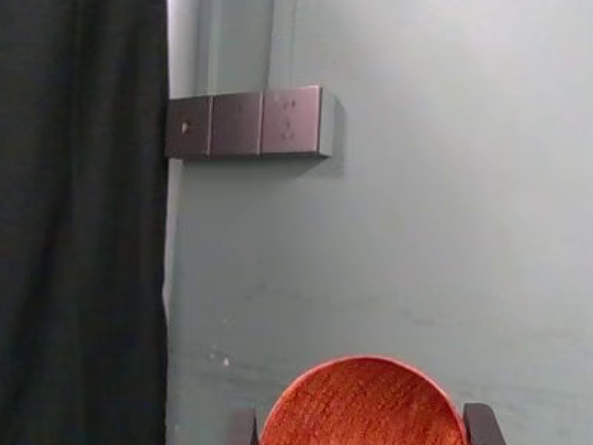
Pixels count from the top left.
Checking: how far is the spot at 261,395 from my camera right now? 82.3 centimeters.
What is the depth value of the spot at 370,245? 74.1 centimeters.
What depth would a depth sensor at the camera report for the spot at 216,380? 86.5 centimeters.
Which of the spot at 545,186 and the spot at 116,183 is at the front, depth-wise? The spot at 545,186.
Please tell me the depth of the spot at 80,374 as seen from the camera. 84.4 centimeters.
